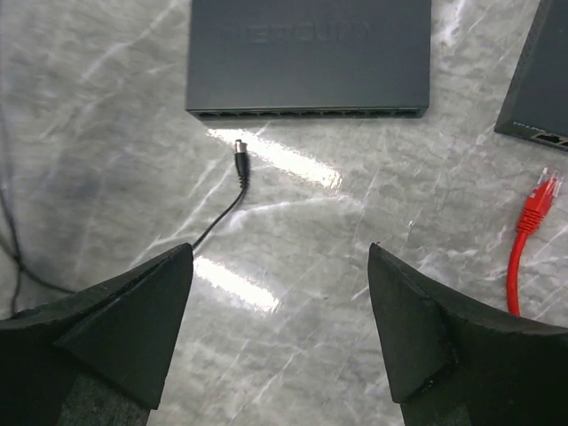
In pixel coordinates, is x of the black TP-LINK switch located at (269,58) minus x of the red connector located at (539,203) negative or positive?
negative
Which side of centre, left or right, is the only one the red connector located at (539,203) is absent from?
left
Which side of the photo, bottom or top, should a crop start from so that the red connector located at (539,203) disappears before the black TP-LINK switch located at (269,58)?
bottom
